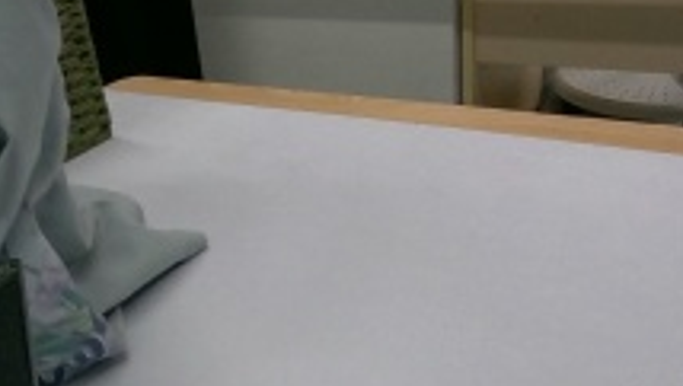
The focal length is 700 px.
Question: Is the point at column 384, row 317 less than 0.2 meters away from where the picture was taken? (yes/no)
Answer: No.

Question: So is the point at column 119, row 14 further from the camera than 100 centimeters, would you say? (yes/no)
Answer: Yes.

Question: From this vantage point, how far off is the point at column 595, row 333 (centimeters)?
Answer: I'd say 29.2 centimeters.

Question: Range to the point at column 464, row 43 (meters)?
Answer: Its depth is about 1.623 meters.

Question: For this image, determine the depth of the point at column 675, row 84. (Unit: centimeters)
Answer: Its depth is about 198.1 centimeters.

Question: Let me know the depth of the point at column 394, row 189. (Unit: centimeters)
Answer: 42.8 centimeters or so.

